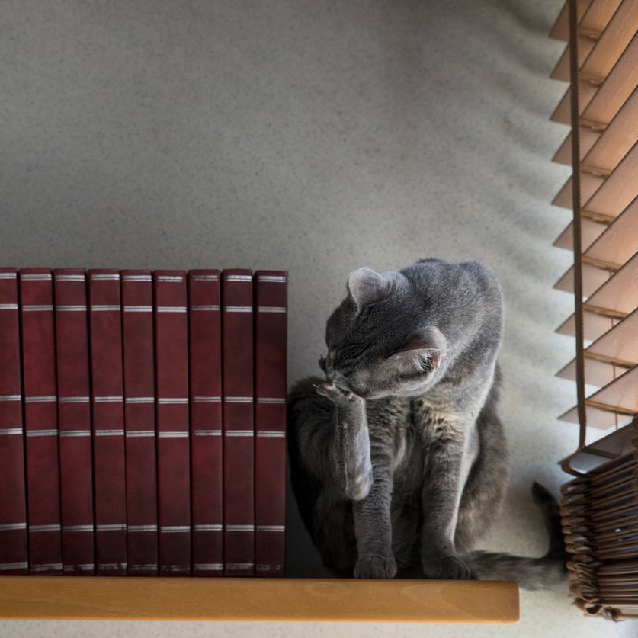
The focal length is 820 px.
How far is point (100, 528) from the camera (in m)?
0.795
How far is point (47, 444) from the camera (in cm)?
79.4
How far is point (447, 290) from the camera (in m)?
0.813
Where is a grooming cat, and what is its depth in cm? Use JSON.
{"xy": [411, 431], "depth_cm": 85.8}
